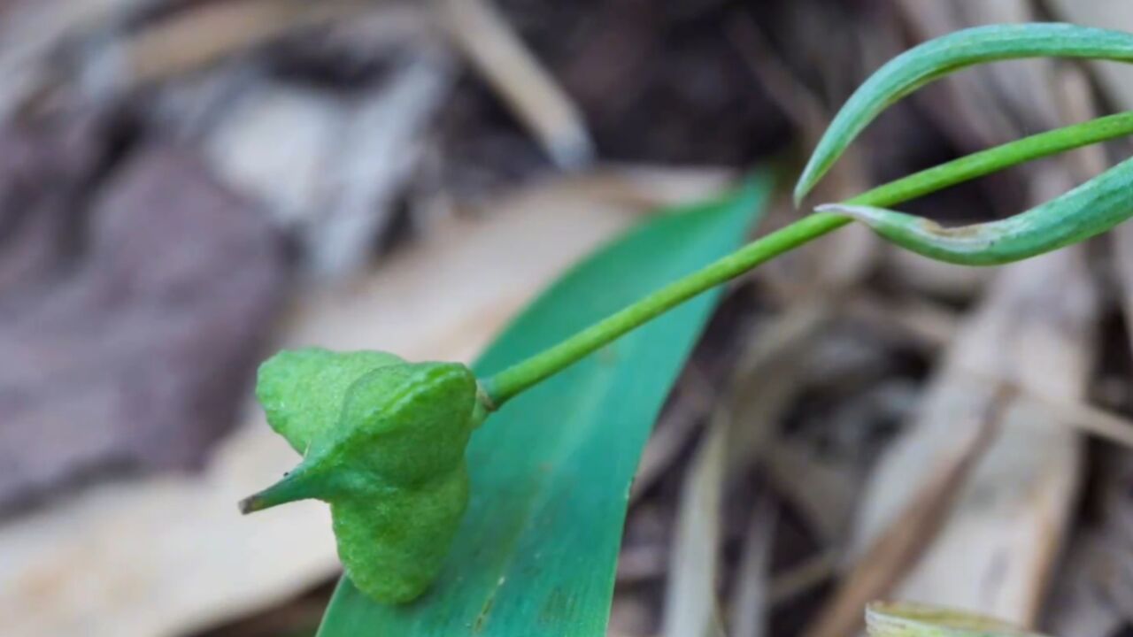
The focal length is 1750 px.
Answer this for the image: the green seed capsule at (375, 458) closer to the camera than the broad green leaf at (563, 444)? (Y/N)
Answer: Y
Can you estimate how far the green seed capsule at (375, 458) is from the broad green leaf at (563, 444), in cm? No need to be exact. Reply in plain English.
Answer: As the crow flies, the broad green leaf at (563, 444) to the green seed capsule at (375, 458) is 3 cm.
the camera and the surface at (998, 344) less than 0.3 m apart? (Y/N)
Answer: Y
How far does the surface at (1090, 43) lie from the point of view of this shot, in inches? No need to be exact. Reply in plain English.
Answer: The surface at (1090, 43) lies at roughly 4 in from the camera.
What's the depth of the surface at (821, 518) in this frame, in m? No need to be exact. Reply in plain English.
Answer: The estimated depth of the surface at (821, 518) from the camera is 0.15 m.
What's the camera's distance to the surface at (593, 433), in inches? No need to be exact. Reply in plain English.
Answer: The depth of the surface at (593, 433) is 5 in.
